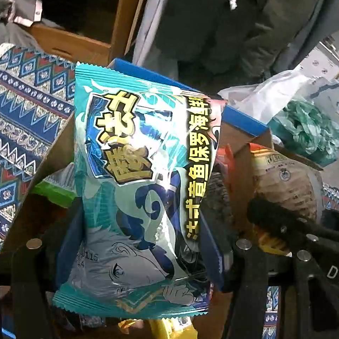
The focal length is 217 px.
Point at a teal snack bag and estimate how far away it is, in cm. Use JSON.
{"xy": [145, 186], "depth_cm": 10.8}
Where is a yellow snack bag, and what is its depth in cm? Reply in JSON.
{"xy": [284, 186], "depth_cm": 11.7}
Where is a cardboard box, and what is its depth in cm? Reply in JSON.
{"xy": [242, 119], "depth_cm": 26.1}
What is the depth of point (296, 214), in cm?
10.5
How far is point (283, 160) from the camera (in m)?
0.126
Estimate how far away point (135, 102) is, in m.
0.117
